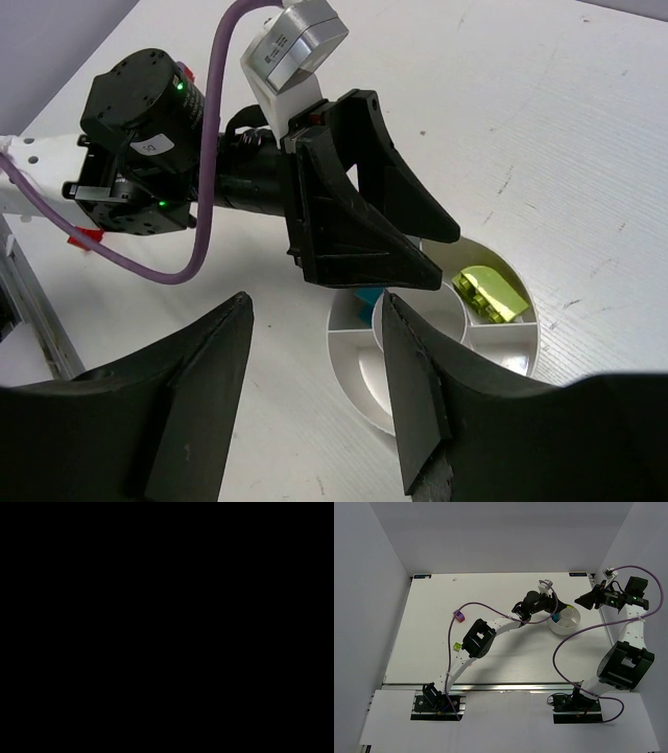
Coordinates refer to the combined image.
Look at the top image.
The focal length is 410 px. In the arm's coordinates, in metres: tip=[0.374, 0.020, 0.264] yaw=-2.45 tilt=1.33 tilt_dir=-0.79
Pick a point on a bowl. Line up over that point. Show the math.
Bowl: at (345, 361)
Where the gripper would land: (421, 385)
Offset right in the image ≈ -0.052 m
Offset up in the image ≈ 0.014 m
Image right, in the arm's axes = (cos(yaw), sin(yaw)) = (cos(-2.45), sin(-2.45)) = (-0.770, -0.638)
Image up, in the arm's axes = (-sin(yaw), cos(yaw)) = (0.638, -0.770)
Move = offset right × image right + offset up × image up = -0.052 × (-0.770, -0.638) + 0.014 × (0.638, -0.770) = (0.049, 0.022) m
New position = tip + move = (0.374, 0.020) + (0.049, 0.022) = (0.423, 0.042) m
Distance to move = √(0.049² + 0.022²) = 0.054 m
Lined up already (within 0.02 m)? 0.054 ≥ 0.02, so no
